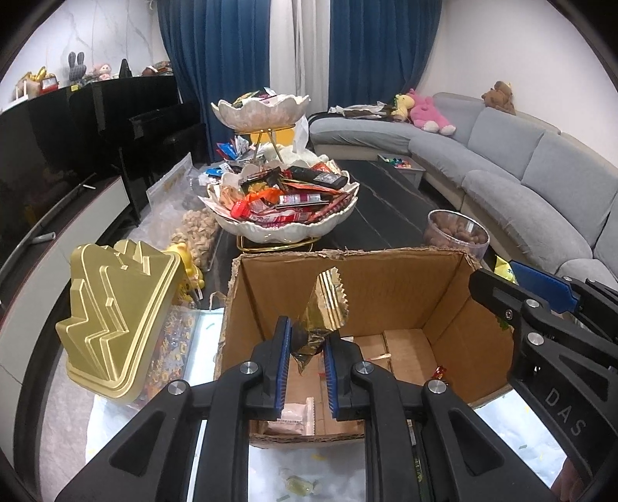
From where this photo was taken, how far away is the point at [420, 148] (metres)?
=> 1.355 m
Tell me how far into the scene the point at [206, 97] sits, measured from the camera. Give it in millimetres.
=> 1769 mm
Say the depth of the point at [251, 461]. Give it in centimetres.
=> 18.2 cm
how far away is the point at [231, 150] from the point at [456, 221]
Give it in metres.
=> 0.685 m
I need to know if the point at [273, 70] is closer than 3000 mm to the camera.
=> yes
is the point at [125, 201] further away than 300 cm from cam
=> no
